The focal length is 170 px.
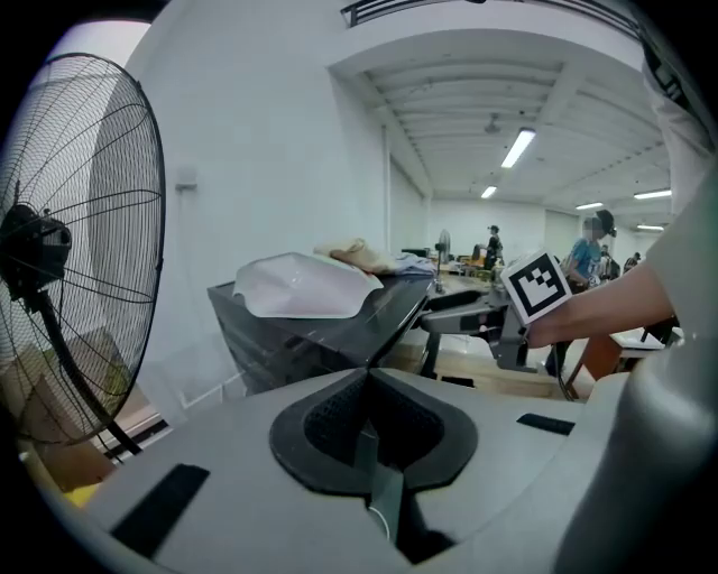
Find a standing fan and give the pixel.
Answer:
(56, 259)

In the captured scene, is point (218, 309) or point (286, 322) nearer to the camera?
point (286, 322)

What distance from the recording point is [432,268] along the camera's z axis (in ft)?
1.467

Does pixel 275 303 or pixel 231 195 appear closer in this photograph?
pixel 275 303

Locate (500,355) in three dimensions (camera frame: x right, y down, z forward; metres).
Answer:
(0.195, 0.098, 0.194)

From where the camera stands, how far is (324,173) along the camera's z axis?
40.98 inches

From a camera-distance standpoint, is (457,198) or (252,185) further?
(457,198)

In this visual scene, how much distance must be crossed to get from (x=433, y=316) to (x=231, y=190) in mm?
893

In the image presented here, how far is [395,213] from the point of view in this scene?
2.686 meters

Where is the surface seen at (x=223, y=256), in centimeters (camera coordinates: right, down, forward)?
(-60.4, -13.5, 60.7)

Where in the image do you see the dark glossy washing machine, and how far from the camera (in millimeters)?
(304, 342), 176 millimeters

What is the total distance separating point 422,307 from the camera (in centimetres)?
27.4

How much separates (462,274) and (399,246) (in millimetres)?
2690

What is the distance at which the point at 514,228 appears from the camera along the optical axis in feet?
12.495

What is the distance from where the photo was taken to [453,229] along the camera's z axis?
14.952 feet

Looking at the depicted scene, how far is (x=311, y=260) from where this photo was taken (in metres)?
0.208

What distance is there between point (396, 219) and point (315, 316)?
286.8cm

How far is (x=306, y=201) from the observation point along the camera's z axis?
3.152ft

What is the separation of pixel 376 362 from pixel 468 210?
565.5cm
